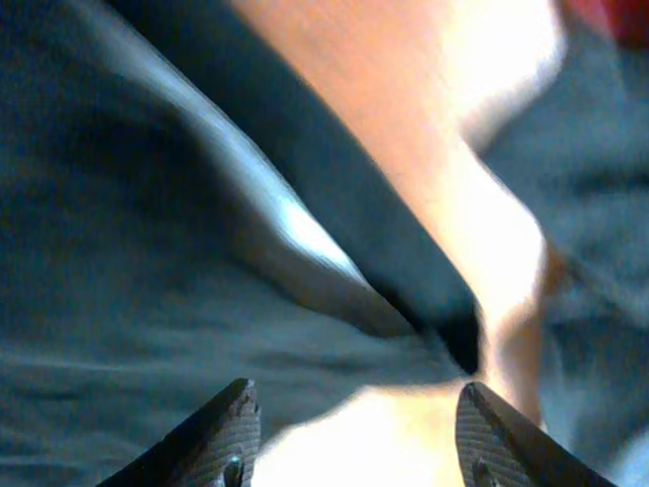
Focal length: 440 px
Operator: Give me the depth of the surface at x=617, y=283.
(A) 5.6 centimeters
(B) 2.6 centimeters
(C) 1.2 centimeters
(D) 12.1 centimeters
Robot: D
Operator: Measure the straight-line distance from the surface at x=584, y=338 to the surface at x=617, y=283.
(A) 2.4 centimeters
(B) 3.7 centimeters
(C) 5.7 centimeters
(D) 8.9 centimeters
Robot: B
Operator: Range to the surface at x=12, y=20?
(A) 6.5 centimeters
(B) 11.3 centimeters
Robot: B
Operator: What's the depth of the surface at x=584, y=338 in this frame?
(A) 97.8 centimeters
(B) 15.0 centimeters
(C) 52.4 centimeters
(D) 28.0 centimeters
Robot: B
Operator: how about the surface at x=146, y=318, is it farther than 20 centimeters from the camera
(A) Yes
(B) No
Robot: B
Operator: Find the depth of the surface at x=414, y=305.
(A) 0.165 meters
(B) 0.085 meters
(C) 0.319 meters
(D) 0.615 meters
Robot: A
